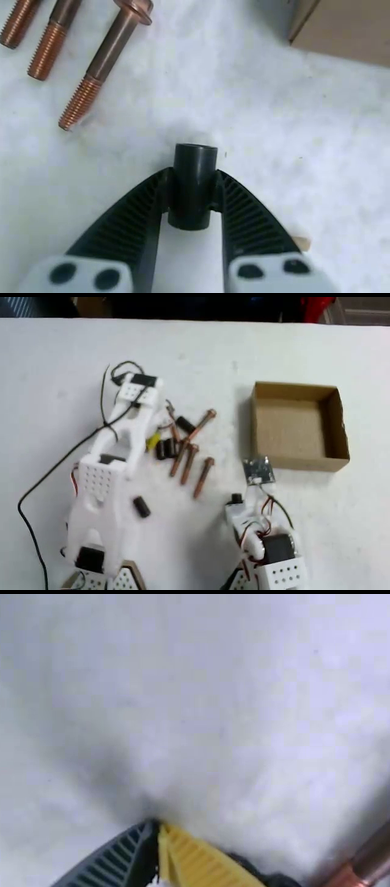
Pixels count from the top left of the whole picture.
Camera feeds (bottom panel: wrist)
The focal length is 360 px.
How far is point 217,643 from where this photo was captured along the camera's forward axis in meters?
0.090

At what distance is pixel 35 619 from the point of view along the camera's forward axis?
3.62 inches

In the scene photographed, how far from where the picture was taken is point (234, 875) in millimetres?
95

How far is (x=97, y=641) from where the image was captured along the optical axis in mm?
93

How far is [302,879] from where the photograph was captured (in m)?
0.125

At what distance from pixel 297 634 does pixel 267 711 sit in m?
0.021

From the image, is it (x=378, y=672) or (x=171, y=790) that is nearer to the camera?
(x=378, y=672)

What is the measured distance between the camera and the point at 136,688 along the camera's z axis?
0.323 ft

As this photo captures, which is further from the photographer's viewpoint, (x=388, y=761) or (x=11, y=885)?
(x=11, y=885)

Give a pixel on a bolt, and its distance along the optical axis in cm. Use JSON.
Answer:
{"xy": [382, 855], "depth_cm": 10.5}

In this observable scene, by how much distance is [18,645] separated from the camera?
96mm

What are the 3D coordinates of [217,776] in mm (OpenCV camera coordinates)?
(7, 11, 110)

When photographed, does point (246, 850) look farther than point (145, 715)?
Yes

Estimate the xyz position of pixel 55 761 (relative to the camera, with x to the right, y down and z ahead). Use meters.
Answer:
(-0.045, 0.007, 0.114)

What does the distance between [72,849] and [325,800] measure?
0.091 m

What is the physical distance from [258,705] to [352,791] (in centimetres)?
3.9

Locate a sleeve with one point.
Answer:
[278, 886]

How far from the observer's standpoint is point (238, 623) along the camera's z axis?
8.7 cm

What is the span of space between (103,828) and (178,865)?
39 millimetres
